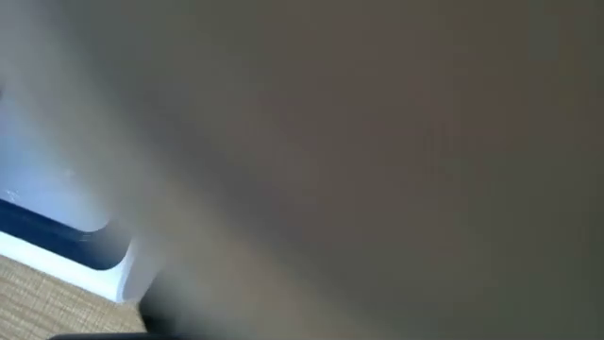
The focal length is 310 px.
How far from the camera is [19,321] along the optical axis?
16.5 centimetres

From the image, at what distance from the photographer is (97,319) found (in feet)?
0.542

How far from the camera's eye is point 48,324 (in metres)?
0.165

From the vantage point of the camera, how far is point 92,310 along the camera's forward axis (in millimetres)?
166

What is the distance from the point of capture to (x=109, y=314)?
0.543ft
